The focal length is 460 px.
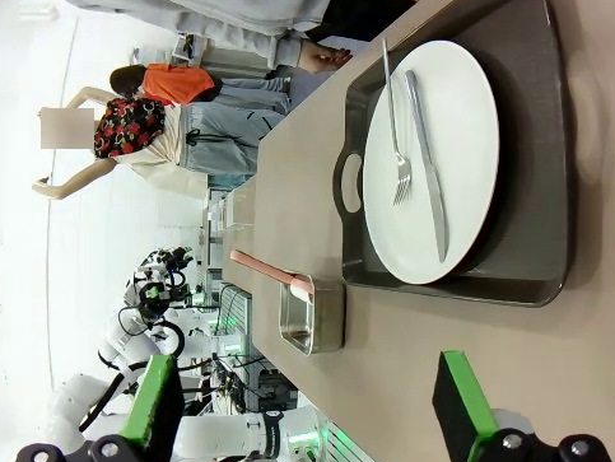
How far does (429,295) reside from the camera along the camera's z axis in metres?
0.487

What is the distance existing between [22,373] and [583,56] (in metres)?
5.578

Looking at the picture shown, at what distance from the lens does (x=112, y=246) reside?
480.4cm

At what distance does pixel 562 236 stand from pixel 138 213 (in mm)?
5028

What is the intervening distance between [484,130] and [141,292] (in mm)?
1076

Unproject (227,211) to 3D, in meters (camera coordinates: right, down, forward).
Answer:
(-0.472, -0.113, 2.693)

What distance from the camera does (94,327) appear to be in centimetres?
474.4

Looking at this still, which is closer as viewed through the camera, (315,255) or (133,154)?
(315,255)

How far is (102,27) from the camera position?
4790 mm

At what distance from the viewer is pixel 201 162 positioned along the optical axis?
197.4 cm

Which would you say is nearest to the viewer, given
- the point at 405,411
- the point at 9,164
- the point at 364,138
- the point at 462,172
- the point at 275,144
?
the point at 462,172

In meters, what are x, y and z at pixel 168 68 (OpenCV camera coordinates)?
(-1.293, -1.516, 3.991)

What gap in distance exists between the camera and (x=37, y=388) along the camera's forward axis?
14.474 feet

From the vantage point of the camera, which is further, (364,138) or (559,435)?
(364,138)

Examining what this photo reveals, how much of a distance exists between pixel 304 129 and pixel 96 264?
451.0 centimetres

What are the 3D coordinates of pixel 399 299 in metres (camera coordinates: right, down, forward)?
(0.111, 0.083, 0.548)

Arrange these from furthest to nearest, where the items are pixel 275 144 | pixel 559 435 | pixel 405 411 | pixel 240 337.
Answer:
pixel 240 337 → pixel 275 144 → pixel 405 411 → pixel 559 435

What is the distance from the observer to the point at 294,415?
1.148 m

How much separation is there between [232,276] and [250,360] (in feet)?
2.315

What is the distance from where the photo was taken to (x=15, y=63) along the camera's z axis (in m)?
4.359

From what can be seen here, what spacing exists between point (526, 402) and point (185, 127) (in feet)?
5.913

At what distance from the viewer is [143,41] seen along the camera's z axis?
16.270 feet
